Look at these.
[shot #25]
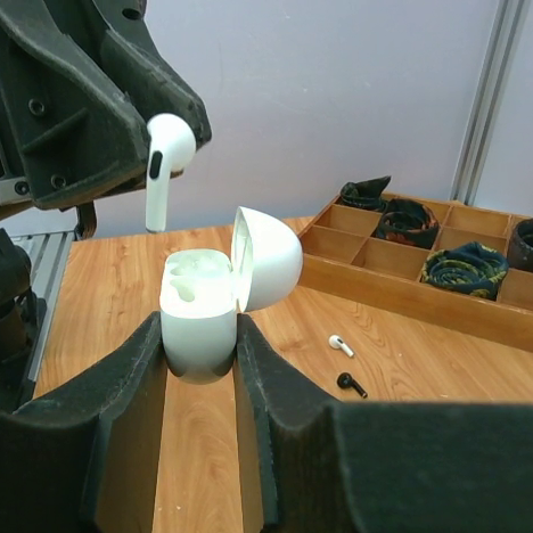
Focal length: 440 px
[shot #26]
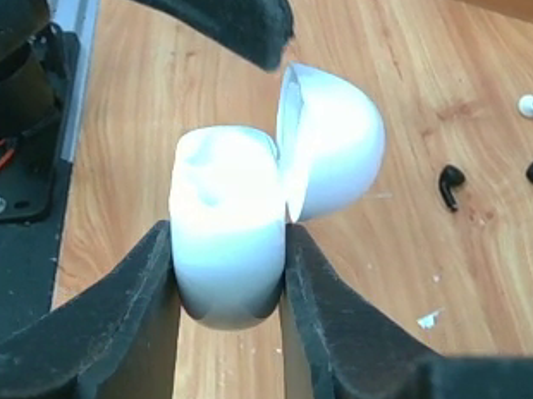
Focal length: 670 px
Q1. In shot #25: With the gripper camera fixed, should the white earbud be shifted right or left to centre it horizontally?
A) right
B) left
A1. A

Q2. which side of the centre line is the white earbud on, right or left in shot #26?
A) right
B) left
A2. A

